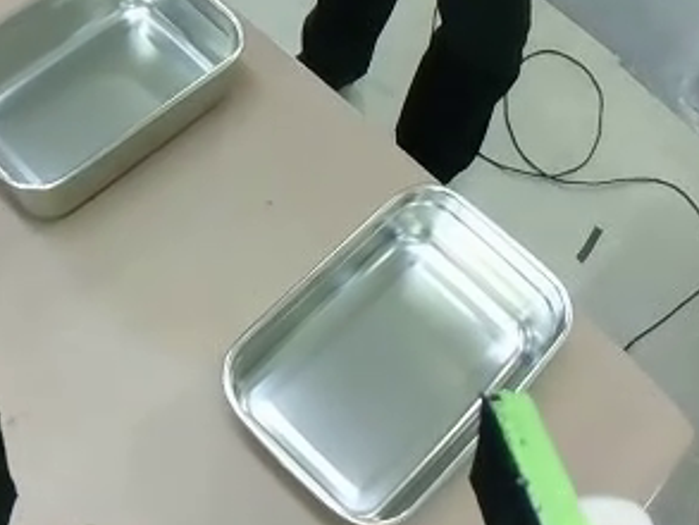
depth of the surface at x=428, y=63
Around 135.2 cm

Quick one: depth of the surface at x=170, y=516?
Around 45.8 cm

i need the depth for the surface at x=599, y=63
Around 188.4 cm

Please report the distance between the lens and the surface at x=273, y=340.
Around 49.4 cm

which is deeper the surface at x=182, y=125 or the surface at x=115, y=488
The surface at x=182, y=125

distance from camera to the surface at x=84, y=244?
Around 51.6 cm

